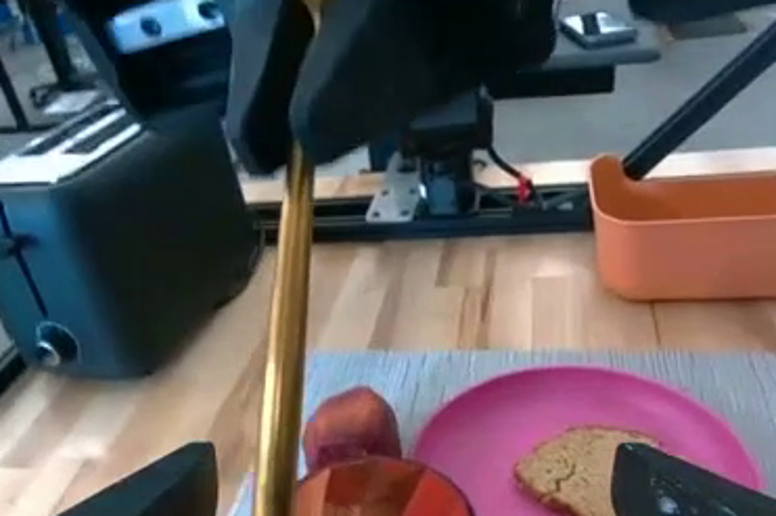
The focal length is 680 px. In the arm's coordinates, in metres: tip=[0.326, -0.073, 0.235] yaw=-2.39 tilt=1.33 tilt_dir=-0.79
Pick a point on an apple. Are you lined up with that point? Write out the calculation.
Apple: at (350, 423)
Going straight down, the gripper lands: below the picture
Error right in the picture ≈ -0.035 m
Error up in the picture ≈ 0.230 m
Picture right, in the arm's axes = (cos(yaw), sin(yaw)) = (cos(-2.39), sin(-2.39)) = (-0.731, -0.683)
Picture up, in the arm's axes = (-sin(yaw), cos(yaw)) = (0.683, -0.731)
Move = error right × picture right + error up × picture up = -0.035 × (-0.731, -0.683) + 0.230 × (0.683, -0.731) = (0.183, -0.144) m
Goal = tip + move = (0.326, -0.073) + (0.183, -0.144) = (0.509, -0.217) m
Length of the move = √(0.183² + (-0.144)²) = 0.233 m
Lined up (within 0.02 m)? 0.233 ≥ 0.02, so no
